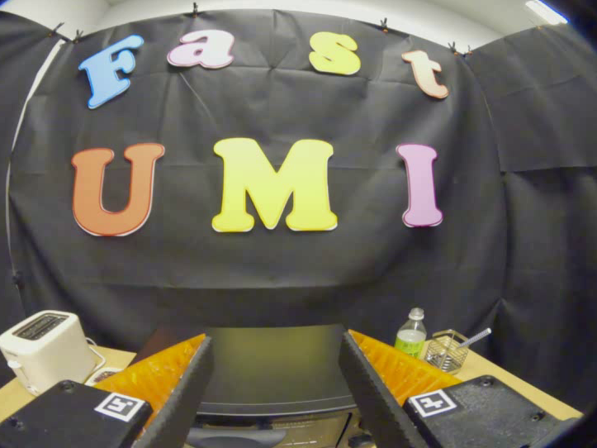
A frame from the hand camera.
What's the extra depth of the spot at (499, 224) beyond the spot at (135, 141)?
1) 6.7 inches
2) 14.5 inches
1
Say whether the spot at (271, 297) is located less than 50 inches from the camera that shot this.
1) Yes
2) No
1
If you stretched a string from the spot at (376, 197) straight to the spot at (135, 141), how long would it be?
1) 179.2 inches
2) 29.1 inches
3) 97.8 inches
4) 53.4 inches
2
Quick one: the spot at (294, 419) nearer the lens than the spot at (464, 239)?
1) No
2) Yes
2
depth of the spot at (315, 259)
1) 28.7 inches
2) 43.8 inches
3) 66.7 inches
1
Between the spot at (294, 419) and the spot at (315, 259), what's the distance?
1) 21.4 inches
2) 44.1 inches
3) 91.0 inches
1
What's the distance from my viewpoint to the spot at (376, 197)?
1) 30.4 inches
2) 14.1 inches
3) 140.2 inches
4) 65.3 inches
1
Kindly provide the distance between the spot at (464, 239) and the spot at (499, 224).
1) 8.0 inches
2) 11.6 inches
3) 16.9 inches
1
